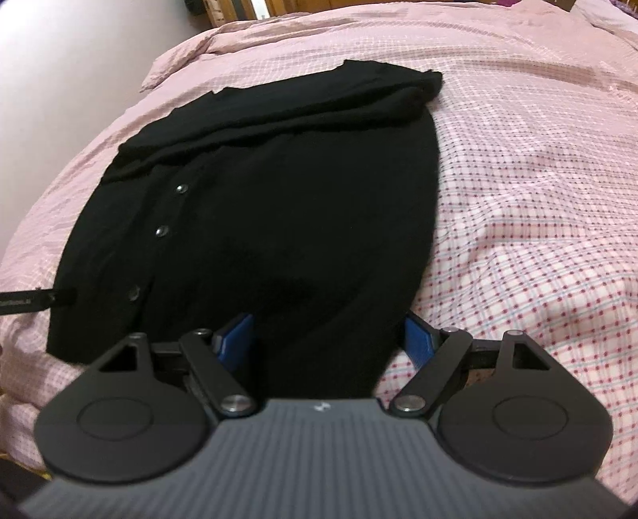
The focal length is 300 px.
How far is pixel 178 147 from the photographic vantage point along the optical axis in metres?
0.326

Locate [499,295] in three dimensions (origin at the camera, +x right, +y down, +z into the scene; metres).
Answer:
(0.092, 0.025, 0.136)

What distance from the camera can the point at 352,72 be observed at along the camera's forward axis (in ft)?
1.258

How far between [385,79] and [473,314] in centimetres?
32.4

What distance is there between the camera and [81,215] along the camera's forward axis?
301mm

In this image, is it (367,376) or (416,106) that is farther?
(416,106)

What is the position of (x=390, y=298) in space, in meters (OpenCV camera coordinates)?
(0.035, 0.026, 0.152)

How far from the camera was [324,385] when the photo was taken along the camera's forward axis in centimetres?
13.5

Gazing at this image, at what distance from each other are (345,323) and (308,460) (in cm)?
11.0

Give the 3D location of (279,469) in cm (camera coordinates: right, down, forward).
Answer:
(-0.7, 3.7, 3.9)

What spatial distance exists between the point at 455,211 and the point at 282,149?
16.2 cm

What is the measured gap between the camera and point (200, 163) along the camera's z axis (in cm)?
28.4

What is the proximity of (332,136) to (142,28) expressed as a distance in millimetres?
2733

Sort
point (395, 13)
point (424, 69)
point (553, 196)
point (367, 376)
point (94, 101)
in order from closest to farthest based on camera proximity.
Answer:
point (367, 376) < point (553, 196) < point (424, 69) < point (395, 13) < point (94, 101)

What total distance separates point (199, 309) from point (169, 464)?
15.1 centimetres

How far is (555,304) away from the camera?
11.3 cm

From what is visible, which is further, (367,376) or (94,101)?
(94,101)

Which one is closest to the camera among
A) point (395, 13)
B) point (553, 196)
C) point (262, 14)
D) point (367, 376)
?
point (367, 376)

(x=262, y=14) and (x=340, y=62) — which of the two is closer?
(x=340, y=62)

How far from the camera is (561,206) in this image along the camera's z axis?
0.155m

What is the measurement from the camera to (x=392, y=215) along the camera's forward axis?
185 millimetres

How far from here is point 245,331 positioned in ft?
0.386

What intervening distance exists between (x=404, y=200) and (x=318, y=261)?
71mm
